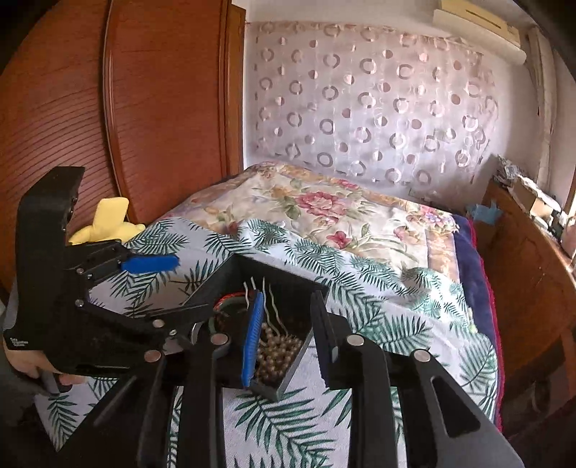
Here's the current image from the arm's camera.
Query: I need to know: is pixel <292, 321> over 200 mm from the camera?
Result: yes
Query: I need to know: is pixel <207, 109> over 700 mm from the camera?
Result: yes
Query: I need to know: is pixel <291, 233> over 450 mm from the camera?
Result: yes
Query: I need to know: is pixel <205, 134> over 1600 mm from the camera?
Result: no
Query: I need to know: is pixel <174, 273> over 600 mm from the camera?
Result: no
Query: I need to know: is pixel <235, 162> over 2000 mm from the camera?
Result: no
